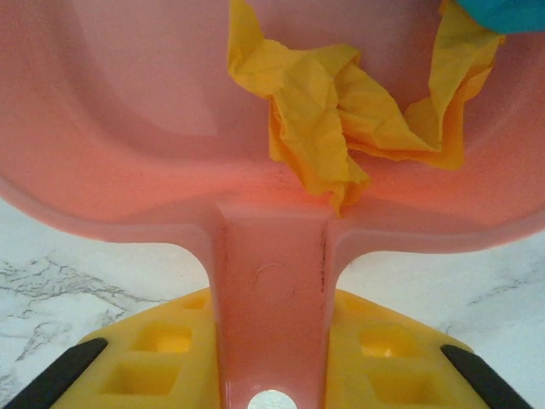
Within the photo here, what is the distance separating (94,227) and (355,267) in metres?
0.075

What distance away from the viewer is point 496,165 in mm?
79

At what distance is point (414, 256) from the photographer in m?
0.102

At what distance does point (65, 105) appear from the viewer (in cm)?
8.9

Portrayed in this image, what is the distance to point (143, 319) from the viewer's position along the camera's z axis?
7.1 centimetres

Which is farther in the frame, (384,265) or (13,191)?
(384,265)

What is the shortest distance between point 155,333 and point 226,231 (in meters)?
0.026

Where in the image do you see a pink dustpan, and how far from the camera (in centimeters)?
(127,128), 9.4 centimeters

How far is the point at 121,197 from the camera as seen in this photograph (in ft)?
0.267

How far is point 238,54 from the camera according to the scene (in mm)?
75

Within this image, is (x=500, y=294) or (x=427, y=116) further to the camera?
(x=500, y=294)

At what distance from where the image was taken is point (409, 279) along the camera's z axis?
106 millimetres

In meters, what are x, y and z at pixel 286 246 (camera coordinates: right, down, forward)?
(0.003, 0.009, 0.070)

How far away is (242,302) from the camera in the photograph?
74mm

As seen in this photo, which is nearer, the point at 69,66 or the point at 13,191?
the point at 13,191

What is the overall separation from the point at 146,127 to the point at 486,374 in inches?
3.78

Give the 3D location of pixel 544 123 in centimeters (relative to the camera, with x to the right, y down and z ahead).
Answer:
(6.1, -1.8, 7.4)

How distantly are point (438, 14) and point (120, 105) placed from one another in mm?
86
